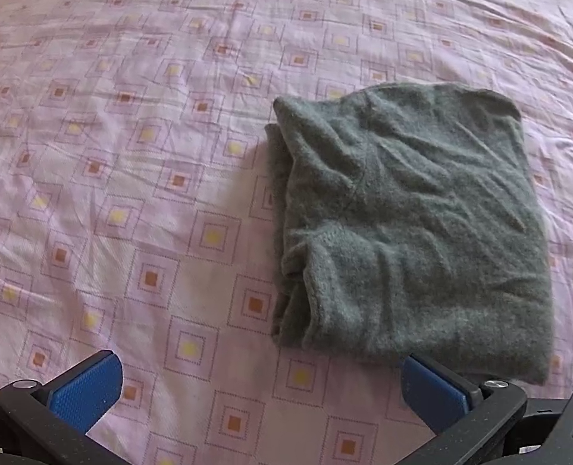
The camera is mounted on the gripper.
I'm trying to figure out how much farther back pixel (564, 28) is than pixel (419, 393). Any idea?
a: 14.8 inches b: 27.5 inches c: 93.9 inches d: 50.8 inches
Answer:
a
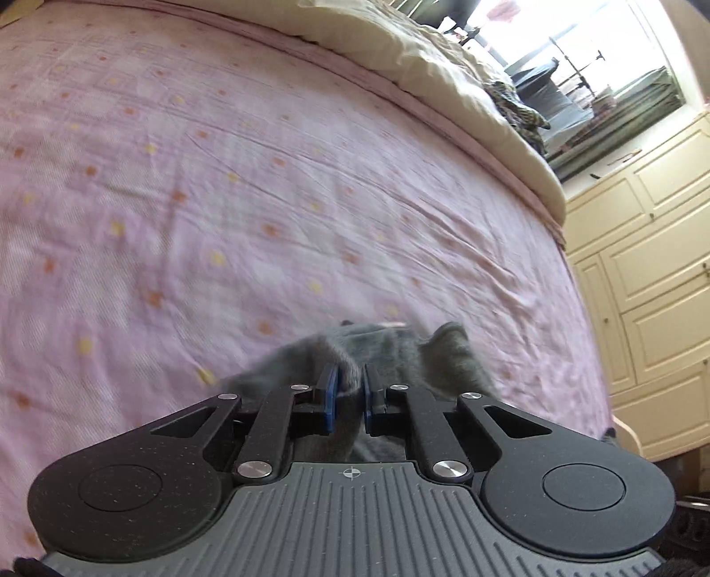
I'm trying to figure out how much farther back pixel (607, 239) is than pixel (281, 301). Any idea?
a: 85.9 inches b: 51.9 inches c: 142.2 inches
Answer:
b
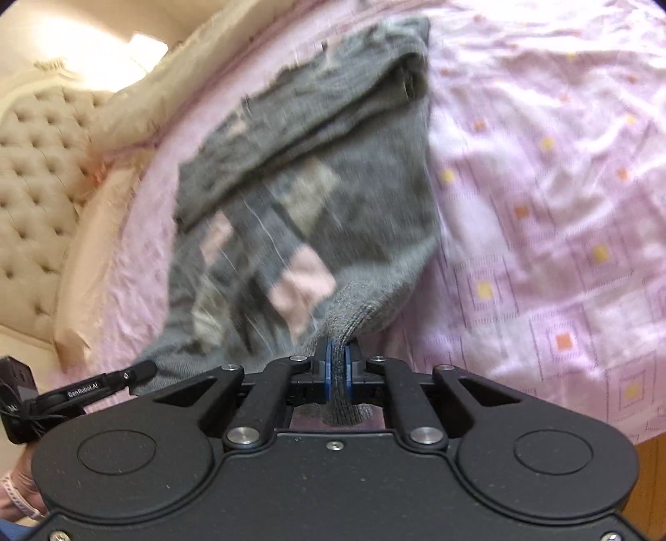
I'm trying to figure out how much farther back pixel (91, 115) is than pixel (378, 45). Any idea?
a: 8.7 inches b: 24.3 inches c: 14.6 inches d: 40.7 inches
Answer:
b
